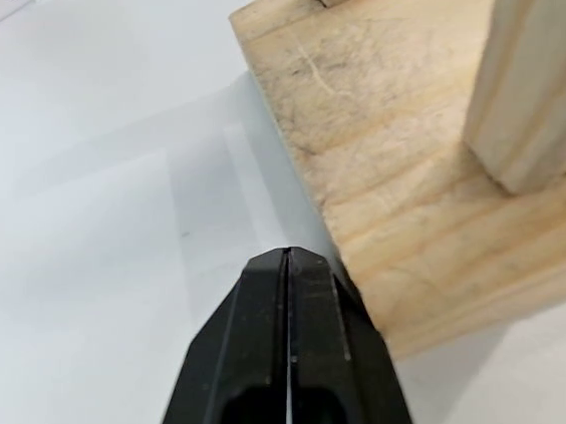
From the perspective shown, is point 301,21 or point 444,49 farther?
point 301,21

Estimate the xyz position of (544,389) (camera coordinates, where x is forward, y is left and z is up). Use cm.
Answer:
(6.8, -6.2, -4.2)

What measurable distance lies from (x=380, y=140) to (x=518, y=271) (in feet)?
0.148

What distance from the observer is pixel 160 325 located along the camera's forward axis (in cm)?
9.8

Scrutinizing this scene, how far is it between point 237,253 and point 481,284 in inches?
2.82

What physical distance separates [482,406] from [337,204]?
60 millimetres

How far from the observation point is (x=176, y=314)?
0.325 ft

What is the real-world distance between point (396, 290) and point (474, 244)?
19 millimetres

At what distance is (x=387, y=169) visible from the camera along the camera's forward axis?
3.15 inches

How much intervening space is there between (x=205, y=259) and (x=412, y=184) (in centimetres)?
7.1

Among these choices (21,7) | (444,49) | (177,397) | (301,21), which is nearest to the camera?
(177,397)

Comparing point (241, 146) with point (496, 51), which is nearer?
point (496, 51)

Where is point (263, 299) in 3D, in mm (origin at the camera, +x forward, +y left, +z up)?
(67, 4, -20)

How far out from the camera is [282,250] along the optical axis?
88 mm

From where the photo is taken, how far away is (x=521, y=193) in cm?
6.6

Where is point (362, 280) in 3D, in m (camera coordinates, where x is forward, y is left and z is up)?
(0.067, -0.018, -0.015)

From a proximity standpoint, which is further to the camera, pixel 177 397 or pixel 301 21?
pixel 301 21

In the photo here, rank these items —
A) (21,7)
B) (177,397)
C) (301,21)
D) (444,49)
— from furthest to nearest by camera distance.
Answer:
1. (21,7)
2. (301,21)
3. (444,49)
4. (177,397)

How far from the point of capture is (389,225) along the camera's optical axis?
72 millimetres

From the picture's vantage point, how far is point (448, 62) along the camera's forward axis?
0.305 feet

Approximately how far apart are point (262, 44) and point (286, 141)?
52 mm

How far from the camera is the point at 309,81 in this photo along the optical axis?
10.5cm

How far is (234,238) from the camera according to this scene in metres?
0.108
